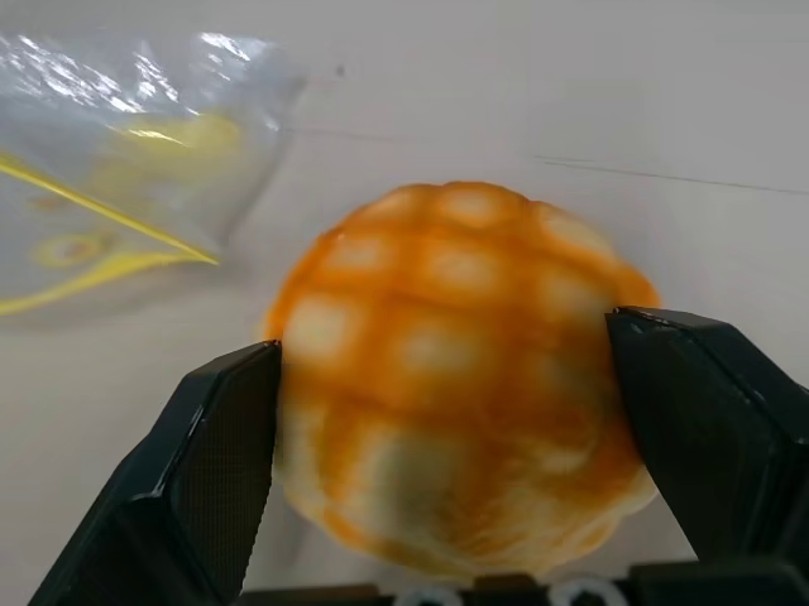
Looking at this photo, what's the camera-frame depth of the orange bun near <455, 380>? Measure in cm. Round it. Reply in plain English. Relative to the camera, the orange bun near <455, 380> sits at a depth of 8 cm.
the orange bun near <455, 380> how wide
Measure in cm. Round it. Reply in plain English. Width-wise, the orange bun near <455, 380> comes in at 6 cm.
